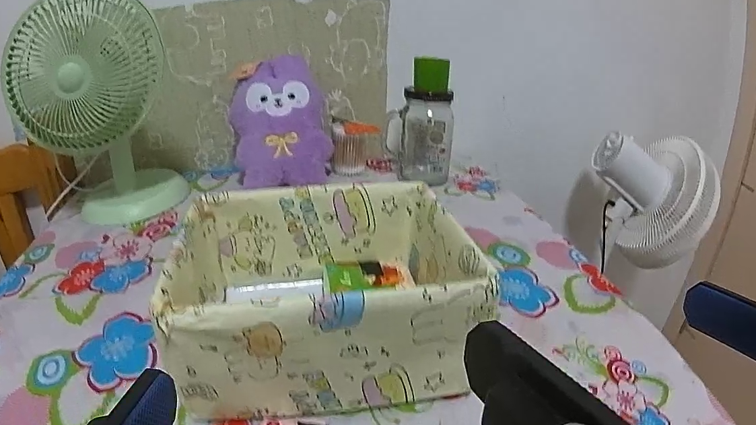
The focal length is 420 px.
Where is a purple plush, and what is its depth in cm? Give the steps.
Position in the image: (279, 107)
Edges: (234, 129), (323, 116)
Apparent size = √((323 − 234)² + (129 − 116)²) = 90 px
Real size ≈ 12.8 cm
Distance from the camera = focal length × real size ÷ apparent size = 420 × 12.8 ÷ 90 = 59.7 cm
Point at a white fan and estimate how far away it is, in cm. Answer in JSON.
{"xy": [664, 207], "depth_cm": 60.1}
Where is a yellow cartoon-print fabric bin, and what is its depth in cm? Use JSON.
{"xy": [350, 350], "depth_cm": 22.3}
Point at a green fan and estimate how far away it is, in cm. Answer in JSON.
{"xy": [81, 64], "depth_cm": 34.8}
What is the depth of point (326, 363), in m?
0.225
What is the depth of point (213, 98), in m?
0.612
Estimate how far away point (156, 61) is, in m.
0.400
